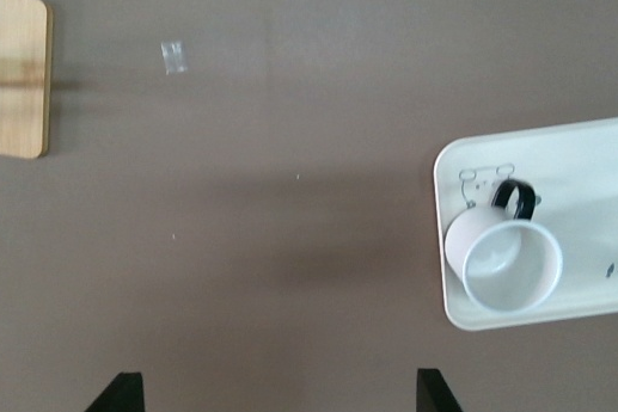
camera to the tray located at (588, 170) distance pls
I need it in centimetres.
Around 49.3 cm.
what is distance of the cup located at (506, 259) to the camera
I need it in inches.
Around 20.2 in.
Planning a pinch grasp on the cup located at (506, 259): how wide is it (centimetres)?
Around 9.0 cm.
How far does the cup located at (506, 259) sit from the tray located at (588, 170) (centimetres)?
Around 12.9 cm.
